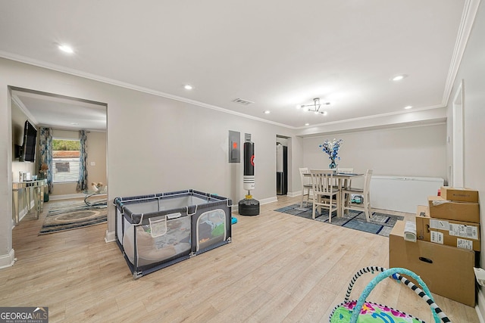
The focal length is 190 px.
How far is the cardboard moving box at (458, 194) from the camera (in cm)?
166.9
